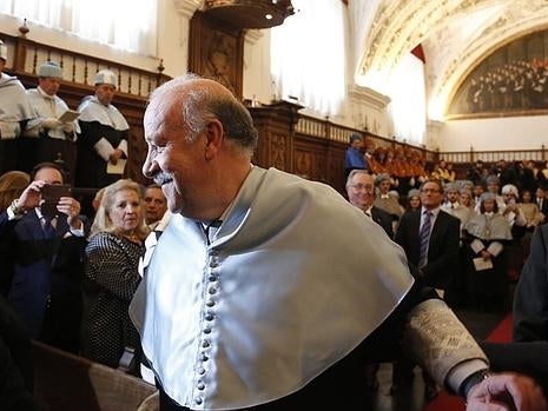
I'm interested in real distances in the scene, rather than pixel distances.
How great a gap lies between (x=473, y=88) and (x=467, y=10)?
397 centimetres

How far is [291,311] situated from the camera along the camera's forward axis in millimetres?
1296

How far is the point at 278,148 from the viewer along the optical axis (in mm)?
10229

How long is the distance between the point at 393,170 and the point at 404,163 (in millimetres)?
1077

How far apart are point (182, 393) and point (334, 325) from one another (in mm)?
422

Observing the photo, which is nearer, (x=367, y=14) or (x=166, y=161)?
(x=166, y=161)

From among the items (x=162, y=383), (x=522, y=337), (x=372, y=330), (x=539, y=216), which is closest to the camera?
(x=372, y=330)

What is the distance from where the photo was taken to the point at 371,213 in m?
5.29

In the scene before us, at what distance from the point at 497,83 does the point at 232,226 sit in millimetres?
21437

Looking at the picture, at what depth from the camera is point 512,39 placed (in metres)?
20.4

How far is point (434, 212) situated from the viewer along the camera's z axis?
5493 mm

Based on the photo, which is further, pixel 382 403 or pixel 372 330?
pixel 382 403

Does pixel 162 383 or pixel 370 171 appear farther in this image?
pixel 370 171

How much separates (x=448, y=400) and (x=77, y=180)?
14.8ft

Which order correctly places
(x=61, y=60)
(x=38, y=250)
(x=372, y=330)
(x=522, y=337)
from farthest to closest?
(x=61, y=60), (x=38, y=250), (x=522, y=337), (x=372, y=330)

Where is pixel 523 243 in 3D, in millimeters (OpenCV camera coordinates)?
(3855, 582, 8958)

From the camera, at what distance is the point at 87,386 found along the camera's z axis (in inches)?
88.6

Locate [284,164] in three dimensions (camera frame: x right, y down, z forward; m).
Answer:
(0.19, -0.75, 10.46)

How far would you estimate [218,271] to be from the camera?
1413 millimetres

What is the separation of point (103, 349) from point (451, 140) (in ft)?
66.7

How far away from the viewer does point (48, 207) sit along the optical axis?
3307mm

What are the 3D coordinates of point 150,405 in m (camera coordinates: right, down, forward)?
(-0.39, 0.63, 1.80)

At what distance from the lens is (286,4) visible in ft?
31.9
